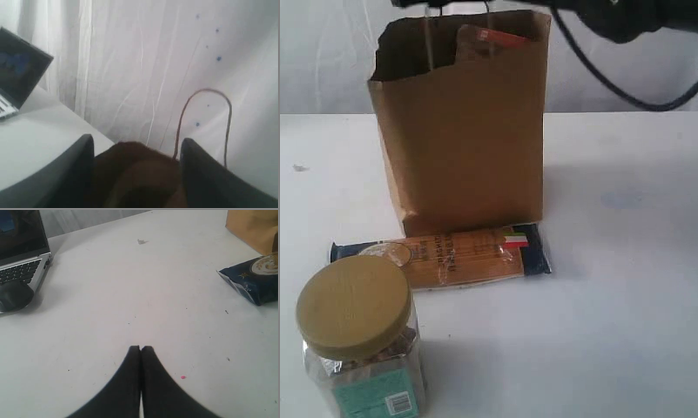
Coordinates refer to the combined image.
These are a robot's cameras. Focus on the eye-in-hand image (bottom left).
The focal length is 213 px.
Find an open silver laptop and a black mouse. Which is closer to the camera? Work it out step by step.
Open silver laptop: at (19, 254), depth ≈ 60.4 cm
Black mouse: at (15, 294), depth ≈ 41.4 cm
Depths: 41.4 < 60.4
Closer to the camera: black mouse
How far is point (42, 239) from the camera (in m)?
0.60
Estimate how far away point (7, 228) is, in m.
0.59
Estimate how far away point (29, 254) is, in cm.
60.3
